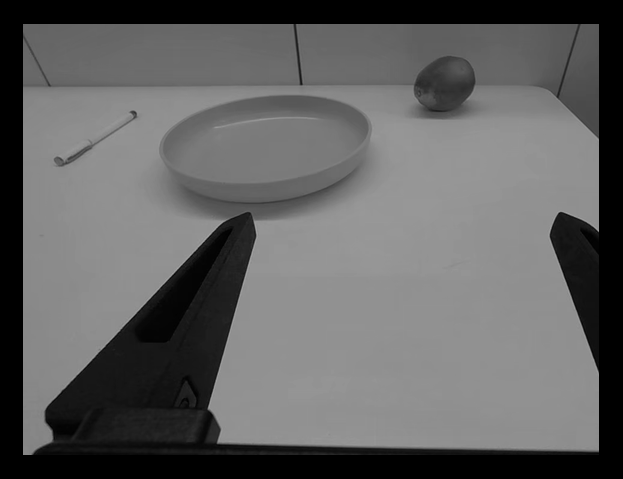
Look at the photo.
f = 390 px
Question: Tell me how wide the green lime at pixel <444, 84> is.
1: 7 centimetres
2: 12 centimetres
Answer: 1

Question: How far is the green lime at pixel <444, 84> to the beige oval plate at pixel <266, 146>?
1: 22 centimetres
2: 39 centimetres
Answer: 1

